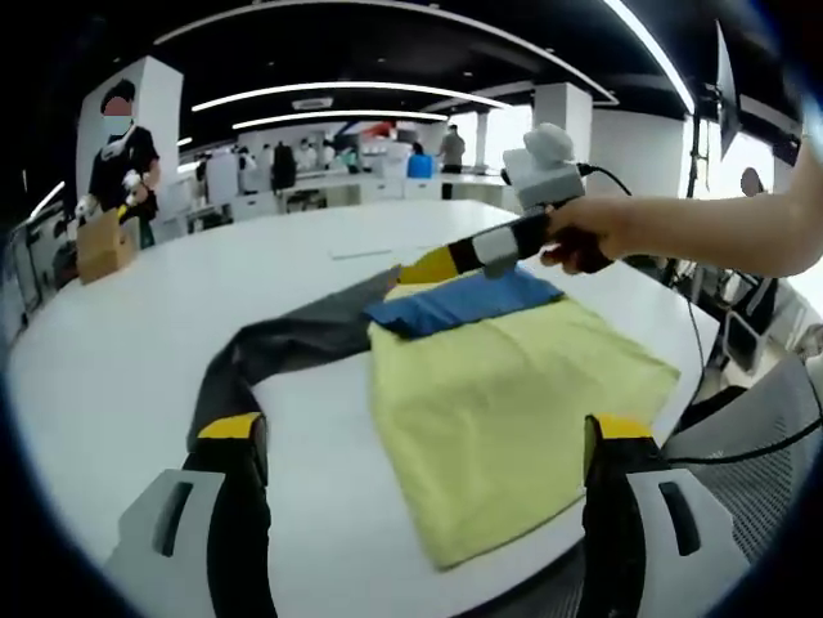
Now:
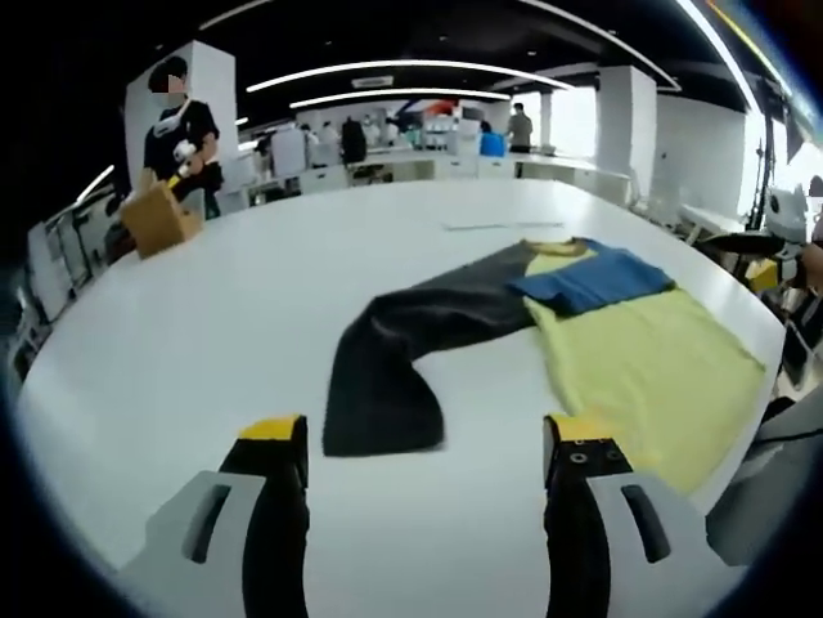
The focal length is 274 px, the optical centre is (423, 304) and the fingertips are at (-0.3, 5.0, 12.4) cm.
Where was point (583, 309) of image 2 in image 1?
[431, 331]
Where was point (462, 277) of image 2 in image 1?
[322, 305]
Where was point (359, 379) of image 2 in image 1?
[216, 400]
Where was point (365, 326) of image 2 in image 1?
[229, 353]
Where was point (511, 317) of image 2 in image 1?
[348, 342]
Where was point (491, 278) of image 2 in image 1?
[350, 305]
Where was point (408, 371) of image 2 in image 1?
[246, 393]
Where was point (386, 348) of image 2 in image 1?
[234, 372]
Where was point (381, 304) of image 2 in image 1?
[245, 333]
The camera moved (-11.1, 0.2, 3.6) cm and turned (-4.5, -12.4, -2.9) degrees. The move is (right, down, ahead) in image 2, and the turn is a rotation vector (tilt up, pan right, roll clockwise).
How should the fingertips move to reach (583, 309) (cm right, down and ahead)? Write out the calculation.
Same point in image 1: (431, 331)
Lens distortion: too large to triangulate
Estimated depth ≈ 28.3 cm
Right of the camera ≈ 18.8 cm
Down from the camera ≈ 0.6 cm
From the fingertips = (right, down, depth) - fingertips = (18.8, 0.6, 28.3) - (-0.3, 5.0, 12.4) = (19.1, -4.4, 15.9) cm
Is that point where the fingertips would close? no
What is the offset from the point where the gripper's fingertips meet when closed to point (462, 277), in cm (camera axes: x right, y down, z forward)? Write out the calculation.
Same point in image 1: (322, 305)
Lens distortion: too large to triangulate
Estimated depth ≈ 34.9 cm
Right of the camera = (x - centre x) * depth / focal length = (462 - 423) * 34.9 / 274 = 5.0 cm
Down from the camera = (y - centre y) * depth / focal length = (277 - 304) * 34.9 / 274 = -3.4 cm
From the fingertips = (right, down, depth) - fingertips = (5.0, -3.4, 34.9) - (-0.3, 5.0, 12.4) = (5.3, -8.4, 22.5) cm
Is that point where the fingertips would close? no
